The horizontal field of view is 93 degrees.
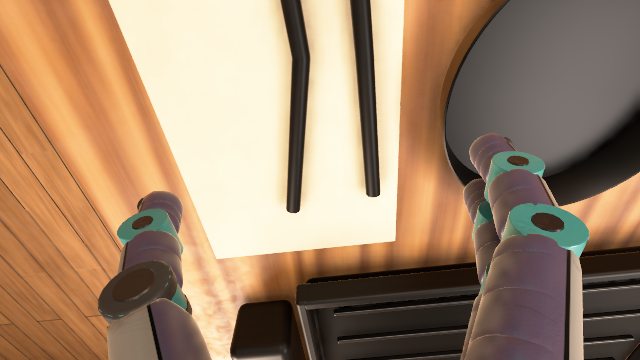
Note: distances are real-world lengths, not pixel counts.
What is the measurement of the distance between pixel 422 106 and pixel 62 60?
0.36m

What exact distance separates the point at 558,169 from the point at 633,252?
0.19 meters

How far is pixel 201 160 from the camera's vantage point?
0.35m

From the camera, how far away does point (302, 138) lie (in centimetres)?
32.5

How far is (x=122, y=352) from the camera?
2.42 inches

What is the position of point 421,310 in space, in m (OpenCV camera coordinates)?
(0.161, 0.208, 0.483)

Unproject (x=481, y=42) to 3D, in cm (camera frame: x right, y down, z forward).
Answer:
(15.5, -13.2, 29.2)

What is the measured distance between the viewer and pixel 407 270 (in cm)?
45.6

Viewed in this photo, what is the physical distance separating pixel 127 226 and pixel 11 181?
1.62 metres

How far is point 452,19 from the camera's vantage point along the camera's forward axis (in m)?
0.28

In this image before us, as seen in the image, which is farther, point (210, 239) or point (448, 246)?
point (448, 246)

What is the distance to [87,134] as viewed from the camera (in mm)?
335

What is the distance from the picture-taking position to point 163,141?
34.2 centimetres

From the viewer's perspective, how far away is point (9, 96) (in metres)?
1.03

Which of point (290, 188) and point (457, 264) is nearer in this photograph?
point (290, 188)

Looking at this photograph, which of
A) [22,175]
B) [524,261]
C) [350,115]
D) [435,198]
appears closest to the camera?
[524,261]

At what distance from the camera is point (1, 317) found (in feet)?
5.50

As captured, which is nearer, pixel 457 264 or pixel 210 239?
pixel 210 239

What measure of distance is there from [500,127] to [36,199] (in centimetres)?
166.7

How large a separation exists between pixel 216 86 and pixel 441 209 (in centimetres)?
31.7

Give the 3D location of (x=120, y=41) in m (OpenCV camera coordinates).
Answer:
(-0.188, -0.130, 0.286)

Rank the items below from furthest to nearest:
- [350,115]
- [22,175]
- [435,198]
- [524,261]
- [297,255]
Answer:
[22,175], [297,255], [435,198], [350,115], [524,261]

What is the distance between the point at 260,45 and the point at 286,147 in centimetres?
10.9
